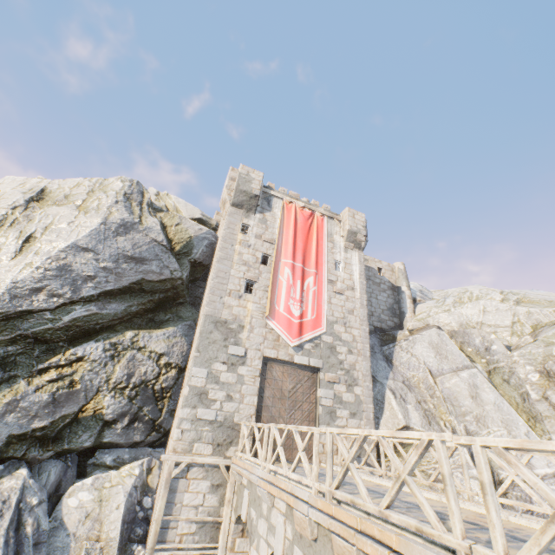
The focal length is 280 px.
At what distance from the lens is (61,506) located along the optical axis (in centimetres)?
863

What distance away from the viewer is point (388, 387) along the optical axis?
1545 cm

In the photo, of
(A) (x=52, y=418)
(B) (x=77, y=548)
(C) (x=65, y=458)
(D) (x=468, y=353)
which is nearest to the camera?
(B) (x=77, y=548)

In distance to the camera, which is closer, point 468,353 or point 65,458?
point 65,458

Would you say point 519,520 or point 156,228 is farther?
point 156,228

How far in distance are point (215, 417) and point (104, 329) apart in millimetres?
5843

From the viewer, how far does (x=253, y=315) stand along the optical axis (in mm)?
13328

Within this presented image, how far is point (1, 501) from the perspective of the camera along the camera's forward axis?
7707 mm

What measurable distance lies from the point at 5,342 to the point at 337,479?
11.1 m

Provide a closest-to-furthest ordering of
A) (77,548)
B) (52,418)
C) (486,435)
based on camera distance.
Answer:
(77,548) → (52,418) → (486,435)

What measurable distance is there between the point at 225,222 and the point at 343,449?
12.8 meters

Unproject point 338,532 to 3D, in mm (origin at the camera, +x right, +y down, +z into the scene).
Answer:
(978, 4070, 4438)

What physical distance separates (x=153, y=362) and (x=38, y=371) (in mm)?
3811

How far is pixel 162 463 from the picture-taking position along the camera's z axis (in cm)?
1126

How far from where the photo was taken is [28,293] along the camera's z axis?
9.69 meters

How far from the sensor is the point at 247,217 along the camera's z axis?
15680 millimetres

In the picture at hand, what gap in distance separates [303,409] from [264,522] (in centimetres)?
544

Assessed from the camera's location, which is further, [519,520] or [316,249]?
[316,249]

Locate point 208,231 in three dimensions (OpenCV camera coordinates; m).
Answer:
(-4.10, -2.70, 16.48)

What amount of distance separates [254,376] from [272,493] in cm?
553

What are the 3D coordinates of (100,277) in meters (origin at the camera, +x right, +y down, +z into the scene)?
(-7.36, -0.02, 11.52)

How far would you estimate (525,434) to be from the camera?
13.4 meters

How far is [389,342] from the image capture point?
1895 centimetres
